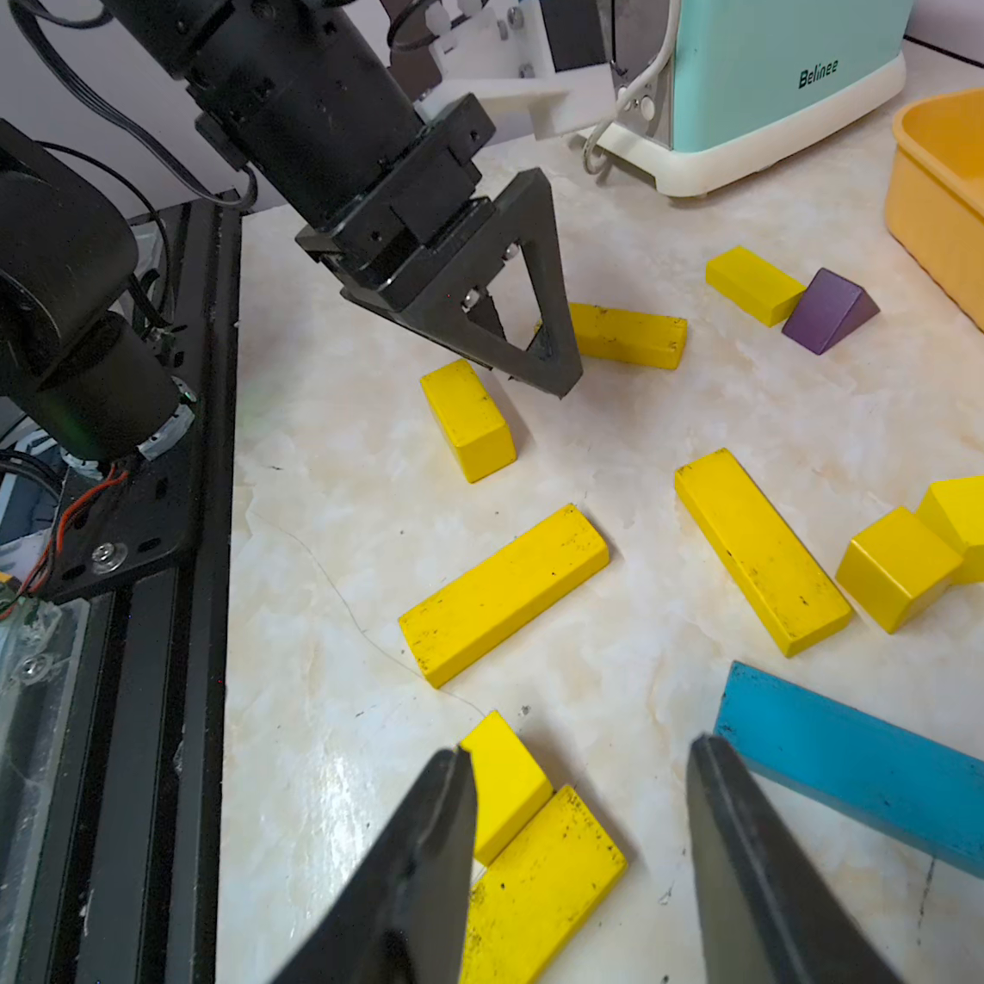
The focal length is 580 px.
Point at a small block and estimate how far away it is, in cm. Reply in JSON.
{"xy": [472, 615], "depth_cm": 24.3}
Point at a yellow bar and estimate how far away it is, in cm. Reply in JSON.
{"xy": [793, 594], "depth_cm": 23.4}
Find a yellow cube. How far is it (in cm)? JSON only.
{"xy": [971, 512], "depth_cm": 23.2}
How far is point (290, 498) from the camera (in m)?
0.313
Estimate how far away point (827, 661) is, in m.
0.231
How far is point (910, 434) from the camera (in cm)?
29.8
